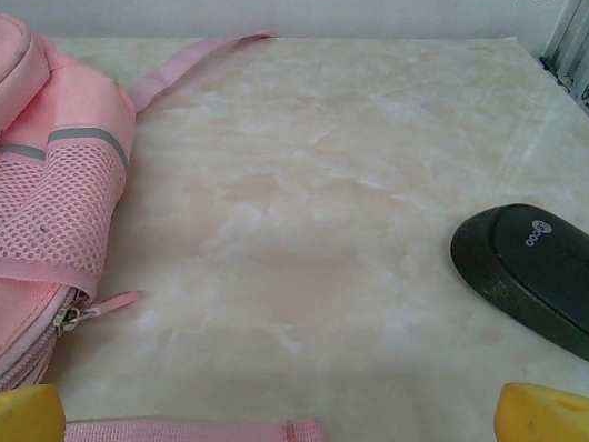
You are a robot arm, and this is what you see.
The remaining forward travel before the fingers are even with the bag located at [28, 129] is 16.9 cm.
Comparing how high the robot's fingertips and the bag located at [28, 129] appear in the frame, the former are lower.
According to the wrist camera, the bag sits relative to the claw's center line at 2.6 cm up.
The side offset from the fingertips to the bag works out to 13.5 cm left.
